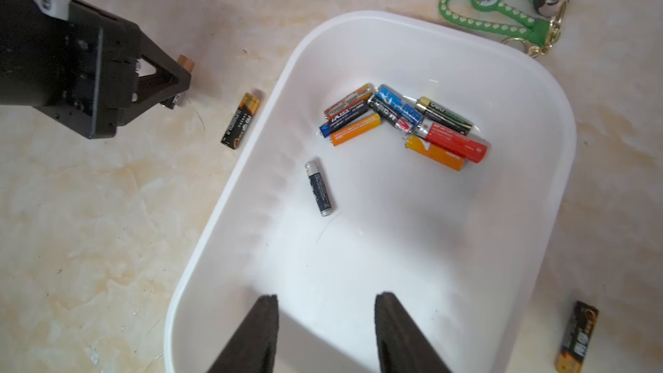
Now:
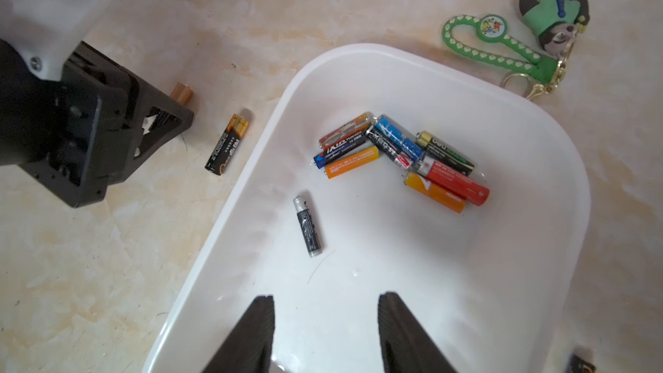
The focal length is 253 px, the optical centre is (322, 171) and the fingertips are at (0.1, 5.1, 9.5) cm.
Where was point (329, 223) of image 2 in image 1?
[337, 186]
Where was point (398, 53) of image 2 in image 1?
[391, 18]
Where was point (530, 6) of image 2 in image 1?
out of view
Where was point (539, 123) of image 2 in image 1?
[532, 75]
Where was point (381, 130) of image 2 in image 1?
[381, 98]
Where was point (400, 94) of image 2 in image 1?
[399, 62]
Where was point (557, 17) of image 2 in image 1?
out of view
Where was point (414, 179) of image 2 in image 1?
[414, 142]
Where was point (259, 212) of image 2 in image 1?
[269, 177]
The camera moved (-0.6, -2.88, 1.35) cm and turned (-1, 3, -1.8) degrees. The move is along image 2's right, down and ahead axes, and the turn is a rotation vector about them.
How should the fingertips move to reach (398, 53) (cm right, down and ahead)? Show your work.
In image 1: (391, 18)
Lens distortion: small, but non-square pixels can throw off triangulation
Depth by eye ≈ 14.9 cm
Right of the camera ≈ 4.5 cm
Down from the camera ≈ -6.4 cm
Offset = (right, down, depth) - fingertips = (4.5, -6.4, 14.9) - (0.1, 5.1, 9.5) = (4.4, -11.5, 5.4) cm
Between the fingers? no
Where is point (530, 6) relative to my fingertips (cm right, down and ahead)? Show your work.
In image 1: out of view, so can't triangulate
Depth by eye ≈ 19.6 cm
Right of the camera ≈ 16.1 cm
Down from the camera ≈ -11.9 cm
Offset = (right, down, depth) - fingertips = (16.1, -11.9, 19.6) - (0.1, 5.1, 9.5) = (16.0, -17.0, 10.1) cm
Between the fingers? no
